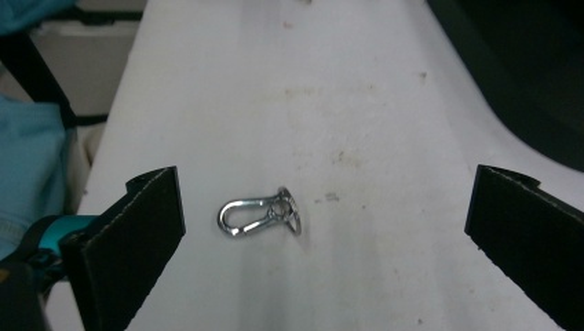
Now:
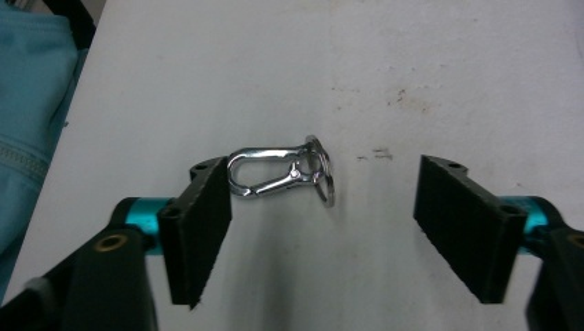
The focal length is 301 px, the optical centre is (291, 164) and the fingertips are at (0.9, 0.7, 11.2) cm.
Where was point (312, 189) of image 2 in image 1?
[284, 226]
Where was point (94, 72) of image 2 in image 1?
[111, 148]
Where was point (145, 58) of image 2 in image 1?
[152, 137]
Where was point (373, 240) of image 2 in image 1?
[332, 258]
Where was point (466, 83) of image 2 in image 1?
[383, 145]
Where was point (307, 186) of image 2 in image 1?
[281, 224]
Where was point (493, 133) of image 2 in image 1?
[404, 177]
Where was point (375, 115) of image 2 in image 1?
[324, 170]
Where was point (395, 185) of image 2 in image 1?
[343, 218]
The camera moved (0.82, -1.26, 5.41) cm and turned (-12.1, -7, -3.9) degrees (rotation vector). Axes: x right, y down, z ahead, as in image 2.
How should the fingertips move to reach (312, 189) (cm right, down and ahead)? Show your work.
In image 1: (284, 226)
Lens distortion: small
Corrected for the turn = (284, 226) rotated by (12.1, 7, 3.9) degrees = (319, 162)
Shift in y = 162 - 189 = -27 px
Pixels from centre = 162 - 164 = -2 px
Depth = (focal length · move down - pixels from centre · move ahead) / shift = (301 · (-1.26) - (-2) · 5.41) / (-27) = (-379.26 - (-10.82)) / (-27) = -368.44 / (-27) = 13.6 cm
Right of the camera = (x - centre x) · depth / focal length = (312 - 291) · 13.6 / 301 = 0.9 cm
Down from the camera = (y - centre y) · depth / focal length = (189 - 164) · 13.6 / 301 = 1.1 cm
Offset = (right, down, depth) - fingertips = (0.9, 1.1, 13.6) - (0.9, 0.7, 11.2) = (0.0, 0.4, 2.4) cm
Between the fingers? no
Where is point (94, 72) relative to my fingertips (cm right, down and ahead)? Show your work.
In image 1: (111, 148)
Lens distortion: small
Corrected for the turn = (111, 148) rotated by (12.1, 7, 3.9) degrees = (156, 75)
Shift in x = 156 - 94 = 62 px
Pixels from centre = 156 - 291 = -135 px
Depth = (focal length · move right - pixels from centre · move ahead) / shift = (301 · 0.82 - (-135) · 5.41) / 62 = (246.82 - (-730.35)) / 62 = 977.17 / 62 = 15.8 cm
Right of the camera ≈ -10.5 cm
Down from the camera ≈ -4.9 cm
Offset = (right, down, depth) - fingertips = (-10.5, -4.9, 15.8) - (0.9, 0.7, 11.2) = (-11.4, -5.6, 4.6) cm
Between the fingers? no
